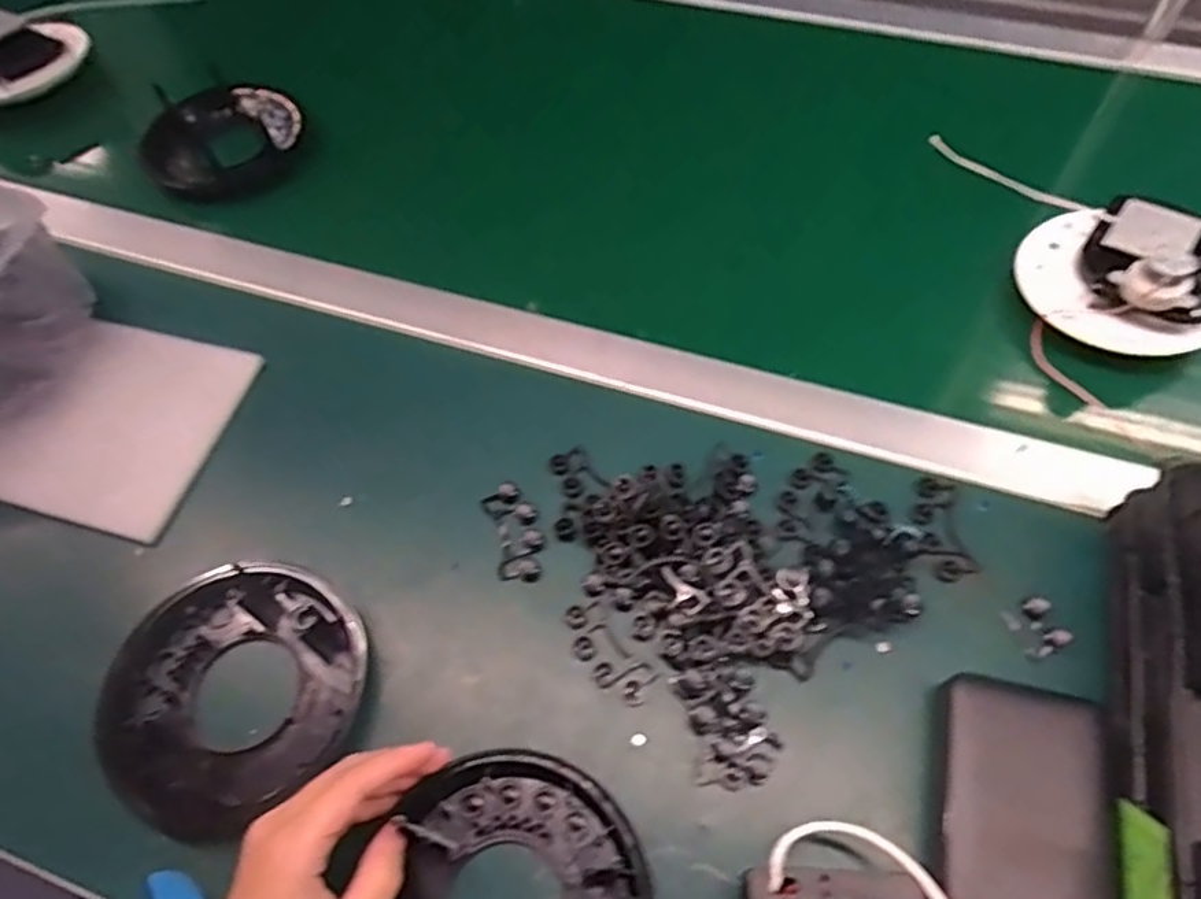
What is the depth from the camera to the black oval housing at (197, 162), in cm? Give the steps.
Opposite edges: (140, 141), (300, 141)
Real span across the view ≈ 12.7 cm
Span in pixels = 300 − 140 = 160 px
Focal length ≈ 780 px
Depth = focal length × real span / span in pixels = 780 × 12.7 / 160 = 61.9 cm
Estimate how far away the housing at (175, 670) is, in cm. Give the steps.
Opposite edges: (114, 793), (349, 605)
Real span across the view ≈ 15.3 cm
Span in pixels = √((349 − 114)² + (793 − 605)²) = 301 px
Depth = focal length × real span / span in pixels = 780 × 15.3 / 301 = 39.6 cm
